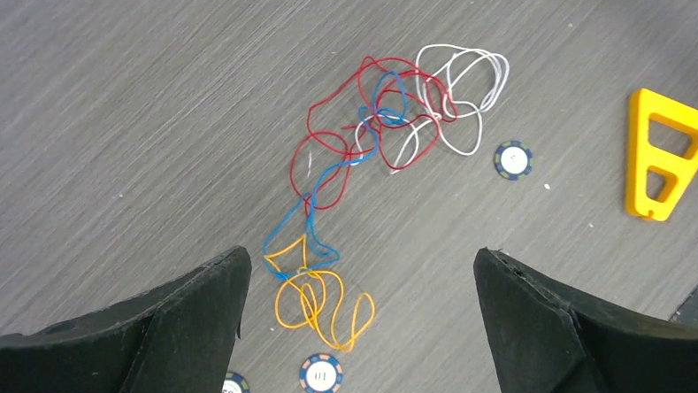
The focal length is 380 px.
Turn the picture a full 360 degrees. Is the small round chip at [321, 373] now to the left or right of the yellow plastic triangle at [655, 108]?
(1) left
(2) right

(1)

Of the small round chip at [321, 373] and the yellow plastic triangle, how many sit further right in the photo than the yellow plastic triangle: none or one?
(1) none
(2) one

(1)

